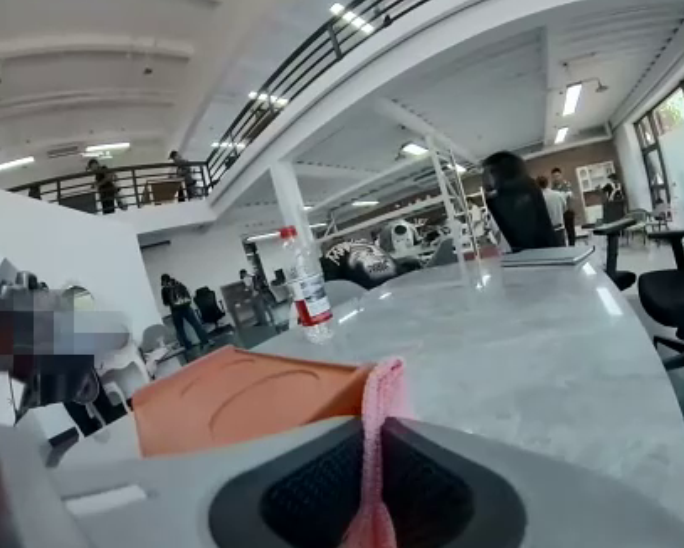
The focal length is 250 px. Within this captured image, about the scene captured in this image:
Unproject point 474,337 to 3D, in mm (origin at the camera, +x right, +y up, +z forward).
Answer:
(174, -83, 300)

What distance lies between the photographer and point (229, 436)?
0.136 metres

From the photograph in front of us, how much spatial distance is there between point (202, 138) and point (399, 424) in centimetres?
574.5

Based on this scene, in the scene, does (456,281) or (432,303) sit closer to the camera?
(432,303)

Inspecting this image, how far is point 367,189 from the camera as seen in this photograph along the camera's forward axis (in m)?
3.116

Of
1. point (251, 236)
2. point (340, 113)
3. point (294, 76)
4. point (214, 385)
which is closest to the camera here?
point (214, 385)

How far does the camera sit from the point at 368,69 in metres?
2.131

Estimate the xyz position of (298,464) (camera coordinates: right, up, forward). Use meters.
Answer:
(-0.014, -0.056, 0.064)

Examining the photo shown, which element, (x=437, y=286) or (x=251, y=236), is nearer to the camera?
(x=437, y=286)

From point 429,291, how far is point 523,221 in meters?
0.723

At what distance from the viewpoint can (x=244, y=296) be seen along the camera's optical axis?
16.898 feet

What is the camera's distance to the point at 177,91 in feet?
11.163

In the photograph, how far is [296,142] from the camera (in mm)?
2974

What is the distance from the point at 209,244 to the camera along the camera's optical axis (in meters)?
5.073

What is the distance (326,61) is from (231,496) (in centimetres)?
368.3

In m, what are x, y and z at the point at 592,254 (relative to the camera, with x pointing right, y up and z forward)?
(0.612, 0.060, 0.453)

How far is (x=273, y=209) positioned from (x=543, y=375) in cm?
565.2

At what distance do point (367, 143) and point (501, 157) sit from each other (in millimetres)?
3325

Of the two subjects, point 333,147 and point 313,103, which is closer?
point 313,103

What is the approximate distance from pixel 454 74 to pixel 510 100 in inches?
47.93

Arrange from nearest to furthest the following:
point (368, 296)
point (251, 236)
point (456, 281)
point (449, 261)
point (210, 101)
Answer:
point (456, 281)
point (368, 296)
point (449, 261)
point (210, 101)
point (251, 236)

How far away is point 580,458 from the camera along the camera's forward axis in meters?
0.089

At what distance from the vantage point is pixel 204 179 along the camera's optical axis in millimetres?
4833
